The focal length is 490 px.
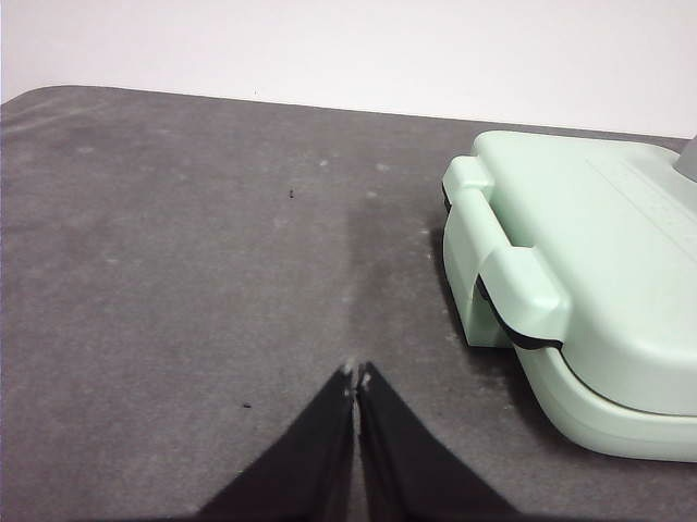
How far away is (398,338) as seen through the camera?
12.06 inches

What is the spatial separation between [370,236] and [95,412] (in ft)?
0.769

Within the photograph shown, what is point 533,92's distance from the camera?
0.699 metres

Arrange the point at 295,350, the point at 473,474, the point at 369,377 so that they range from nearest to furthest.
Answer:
the point at 473,474 < the point at 369,377 < the point at 295,350

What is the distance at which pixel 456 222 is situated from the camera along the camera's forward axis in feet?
1.050

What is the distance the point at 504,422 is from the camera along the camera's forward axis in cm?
26.1

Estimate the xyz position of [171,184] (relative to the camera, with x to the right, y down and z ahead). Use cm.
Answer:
(-16.7, -7.0, 44.9)

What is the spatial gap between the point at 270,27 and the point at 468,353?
1.712ft

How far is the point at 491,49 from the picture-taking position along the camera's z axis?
2.183ft

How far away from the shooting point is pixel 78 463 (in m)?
0.220

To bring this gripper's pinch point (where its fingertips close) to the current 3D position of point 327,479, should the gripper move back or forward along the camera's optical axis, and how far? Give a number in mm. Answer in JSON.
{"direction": "back", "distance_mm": 44}

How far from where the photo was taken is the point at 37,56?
64.1 centimetres

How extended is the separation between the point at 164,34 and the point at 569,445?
64.7 cm

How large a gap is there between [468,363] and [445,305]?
55 mm

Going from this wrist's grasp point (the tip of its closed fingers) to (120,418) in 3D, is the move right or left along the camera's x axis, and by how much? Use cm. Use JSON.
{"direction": "left", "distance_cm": 11.6}

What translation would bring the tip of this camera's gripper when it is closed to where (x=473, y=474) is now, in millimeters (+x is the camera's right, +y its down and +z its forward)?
(17, 2, -49)

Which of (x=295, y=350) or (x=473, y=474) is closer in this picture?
(x=473, y=474)

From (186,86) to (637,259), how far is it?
0.612 metres

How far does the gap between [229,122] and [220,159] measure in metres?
0.115

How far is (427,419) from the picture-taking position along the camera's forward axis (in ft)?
0.849

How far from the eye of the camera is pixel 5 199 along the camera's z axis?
40.0 cm

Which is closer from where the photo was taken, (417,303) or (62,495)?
(62,495)

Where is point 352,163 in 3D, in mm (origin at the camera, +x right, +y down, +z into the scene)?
(-5, -105, 531)

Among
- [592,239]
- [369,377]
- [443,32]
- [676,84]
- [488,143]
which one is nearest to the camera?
[369,377]

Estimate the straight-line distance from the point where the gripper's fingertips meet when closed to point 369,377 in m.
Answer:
0.016

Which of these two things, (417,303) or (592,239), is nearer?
(592,239)

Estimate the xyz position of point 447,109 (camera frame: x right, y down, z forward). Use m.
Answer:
(0.129, -0.217, 0.706)
